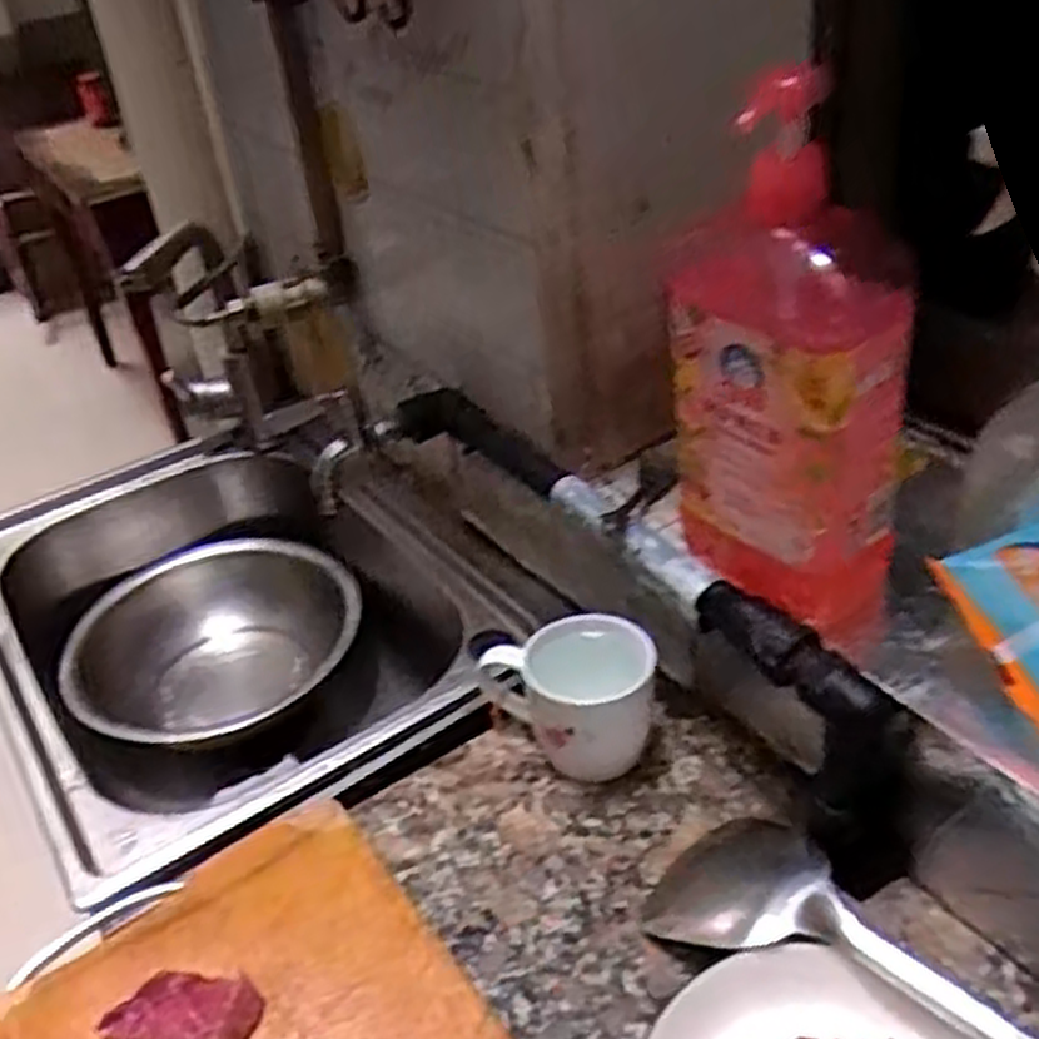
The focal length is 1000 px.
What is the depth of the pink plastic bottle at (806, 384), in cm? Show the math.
Edge pixels: (817, 67), (768, 603)
Real size ≈ 27.8 cm
Size in pixels = √((817 − 768)² + (603 − 67)²) = 538 px
Depth = focal length × real size / size in pixels = 1000 × 27.8 / 538 = 51.7 cm
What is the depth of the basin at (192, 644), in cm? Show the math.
Edge pixels: (69, 711), (355, 577)
Real size ≈ 31.9 cm
Size in pixels = √((355 − 69)² + (711 − 577)²) = 316 px
Depth = focal length × real size / size in pixels = 1000 × 31.9 / 316 = 100.9 cm
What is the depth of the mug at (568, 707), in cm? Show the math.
Edge pixels: (476, 666), (657, 666)
Real size ≈ 11.7 cm
Size in pixels = 657 − 476 = 181 px
Depth = focal length × real size / size in pixels = 1000 × 11.7 / 181 = 64.6 cm
